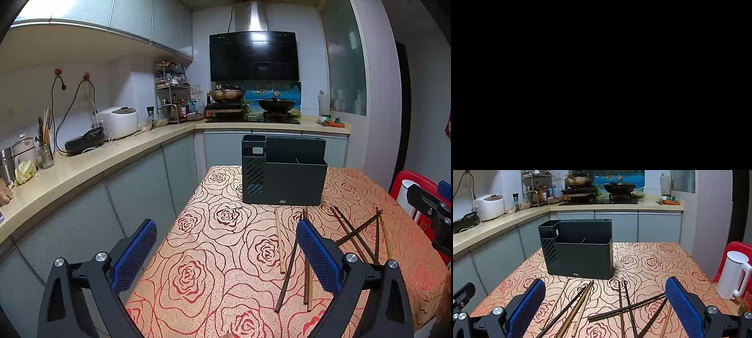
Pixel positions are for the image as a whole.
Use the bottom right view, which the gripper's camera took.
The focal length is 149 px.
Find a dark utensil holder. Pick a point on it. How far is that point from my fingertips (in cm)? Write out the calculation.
Where the fingertips would meet: at (606, 279), depth ≈ 12.9 cm
Dark utensil holder: at (582, 249), depth ≈ 39.7 cm
Ahead = object depth - fingertip depth = 39.7 - 12.9 = 26.8 cm
Right of the fingertips ≈ -6.2 cm
Down from the fingertips ≈ -0.7 cm
Straight-line distance = √(ahead² + right² + down²) = √(26.8² + (-6.2)² + (-0.7)²) = 27.5 cm
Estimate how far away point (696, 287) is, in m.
0.35
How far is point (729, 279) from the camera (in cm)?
51.2
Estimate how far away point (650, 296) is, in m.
0.34
